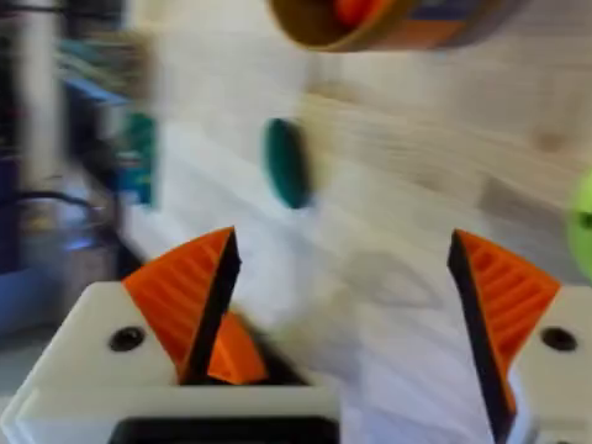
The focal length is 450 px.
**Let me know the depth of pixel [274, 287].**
Somewhere near 0.511 metres.

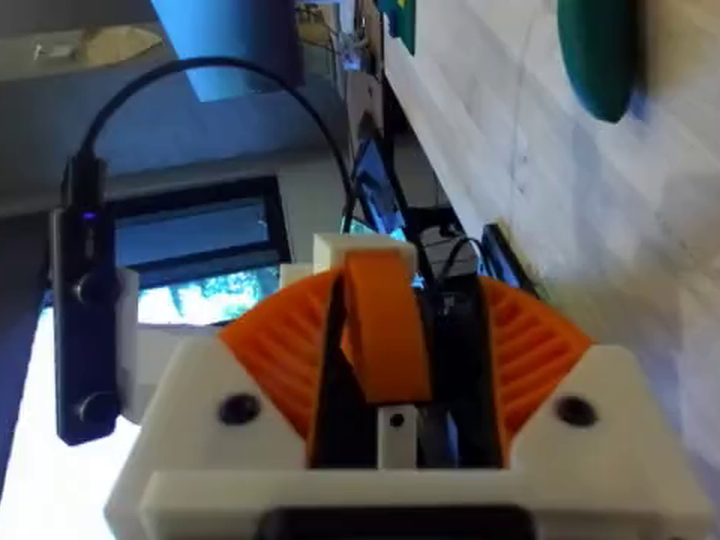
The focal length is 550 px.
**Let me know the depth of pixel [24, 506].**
Somewhere near 2.629 metres.

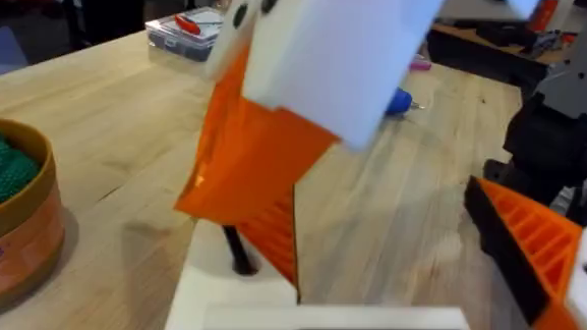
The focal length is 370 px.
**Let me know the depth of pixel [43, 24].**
Somewhere near 2.945 metres.

